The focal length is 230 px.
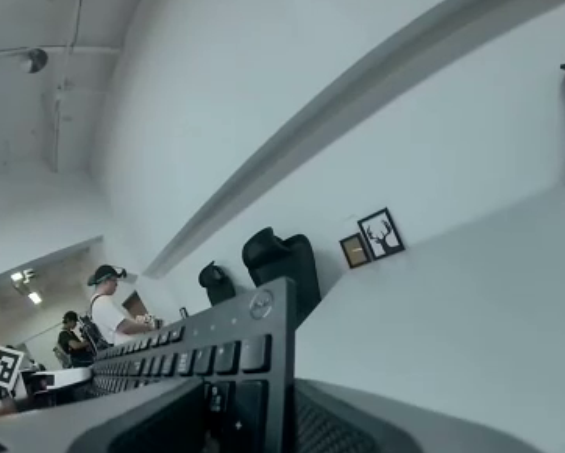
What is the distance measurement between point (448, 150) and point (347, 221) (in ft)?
0.946

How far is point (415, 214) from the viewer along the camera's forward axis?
0.526 metres

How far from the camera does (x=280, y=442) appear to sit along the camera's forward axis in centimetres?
6.8

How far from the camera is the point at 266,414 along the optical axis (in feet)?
0.258

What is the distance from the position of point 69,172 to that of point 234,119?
1.008 meters

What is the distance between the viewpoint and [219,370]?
0.095 metres

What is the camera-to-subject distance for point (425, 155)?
1.614 feet

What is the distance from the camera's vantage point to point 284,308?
0.332 feet

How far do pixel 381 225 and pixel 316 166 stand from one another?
0.224 m

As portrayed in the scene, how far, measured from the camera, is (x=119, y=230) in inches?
47.92

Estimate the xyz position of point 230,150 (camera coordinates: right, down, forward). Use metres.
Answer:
(-0.163, -0.245, 0.743)

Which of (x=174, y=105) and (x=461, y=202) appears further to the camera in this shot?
(x=174, y=105)

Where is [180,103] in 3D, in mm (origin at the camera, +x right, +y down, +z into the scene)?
(-352, -450, 774)

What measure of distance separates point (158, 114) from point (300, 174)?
60.9cm

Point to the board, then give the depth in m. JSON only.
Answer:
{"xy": [216, 361], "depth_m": 0.099}

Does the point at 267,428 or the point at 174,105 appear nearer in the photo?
the point at 267,428

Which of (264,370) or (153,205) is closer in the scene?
(264,370)

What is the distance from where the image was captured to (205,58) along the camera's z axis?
26.58 inches
